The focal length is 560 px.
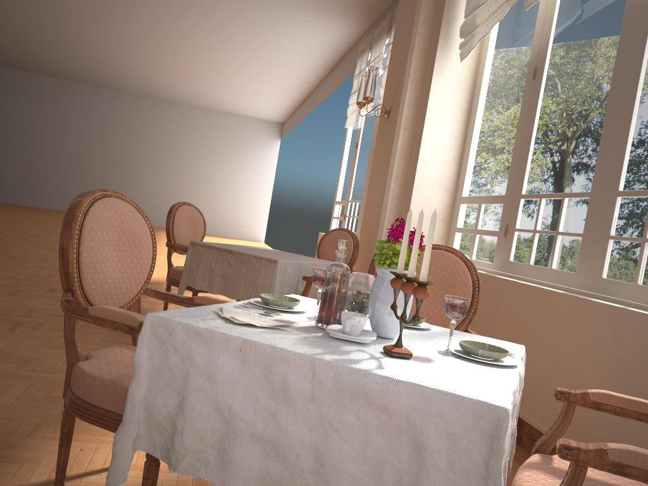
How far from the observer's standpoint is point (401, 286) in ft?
3.99

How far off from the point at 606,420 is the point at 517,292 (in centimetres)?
91

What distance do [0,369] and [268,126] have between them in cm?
1643

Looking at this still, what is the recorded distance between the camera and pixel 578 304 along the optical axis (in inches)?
100

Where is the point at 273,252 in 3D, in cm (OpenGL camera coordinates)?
(-36, -2, -397)

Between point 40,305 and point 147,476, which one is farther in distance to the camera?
point 40,305

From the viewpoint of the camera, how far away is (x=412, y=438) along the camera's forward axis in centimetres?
101

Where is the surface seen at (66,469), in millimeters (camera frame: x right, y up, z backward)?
(-846, -723, -1844)

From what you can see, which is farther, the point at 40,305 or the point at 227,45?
the point at 227,45

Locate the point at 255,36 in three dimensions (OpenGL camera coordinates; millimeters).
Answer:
(-1197, 3756, -9875)

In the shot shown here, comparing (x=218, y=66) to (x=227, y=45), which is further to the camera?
(x=218, y=66)

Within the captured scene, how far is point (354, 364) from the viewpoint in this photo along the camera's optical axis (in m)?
1.08

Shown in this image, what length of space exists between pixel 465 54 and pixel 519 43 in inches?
17.3

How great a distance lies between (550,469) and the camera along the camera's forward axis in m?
1.38

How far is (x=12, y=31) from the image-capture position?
486 inches

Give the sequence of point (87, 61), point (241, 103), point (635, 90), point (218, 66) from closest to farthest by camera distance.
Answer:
1. point (635, 90)
2. point (218, 66)
3. point (87, 61)
4. point (241, 103)

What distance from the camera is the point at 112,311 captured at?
57.6 inches

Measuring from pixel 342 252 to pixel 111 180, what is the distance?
17692mm

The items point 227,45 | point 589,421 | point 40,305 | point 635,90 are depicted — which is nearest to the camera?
point 589,421

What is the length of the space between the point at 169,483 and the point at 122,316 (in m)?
0.73

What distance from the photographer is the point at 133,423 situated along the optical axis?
1.23 meters

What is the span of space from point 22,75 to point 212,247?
16450 millimetres

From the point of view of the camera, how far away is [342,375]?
106cm
